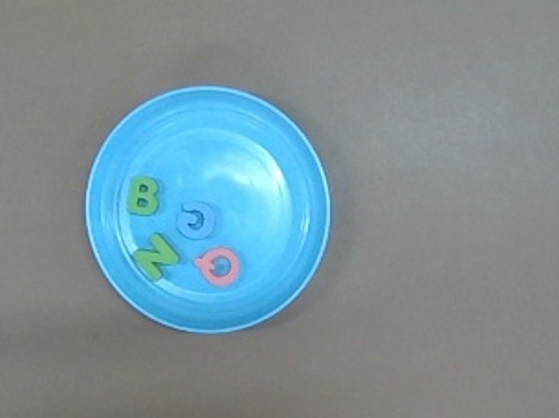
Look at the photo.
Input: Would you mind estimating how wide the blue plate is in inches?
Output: It's about 7.8in across.
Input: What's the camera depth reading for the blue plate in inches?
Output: About 23.3in.
